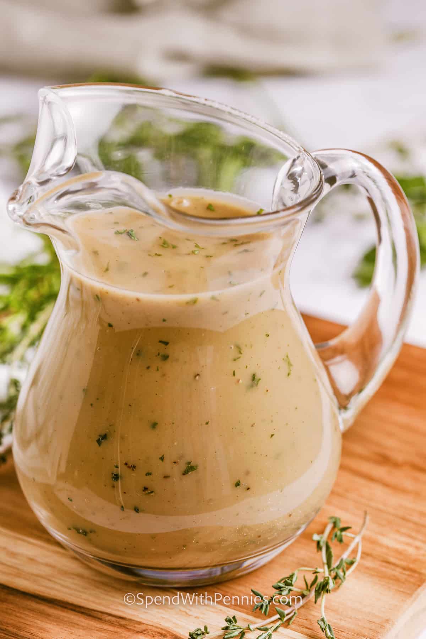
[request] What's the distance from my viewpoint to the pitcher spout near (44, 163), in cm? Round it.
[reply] I'd say 31 centimetres.
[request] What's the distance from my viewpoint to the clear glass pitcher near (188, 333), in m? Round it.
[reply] I'd estimate 0.29 metres.
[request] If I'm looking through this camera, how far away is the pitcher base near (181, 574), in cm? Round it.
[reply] It's roughly 31 centimetres from the lens.
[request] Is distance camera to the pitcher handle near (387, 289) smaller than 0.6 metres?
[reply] Yes.
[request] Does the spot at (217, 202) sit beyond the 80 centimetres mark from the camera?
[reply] No.
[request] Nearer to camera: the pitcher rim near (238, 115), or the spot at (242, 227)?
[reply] Should be the spot at (242, 227).
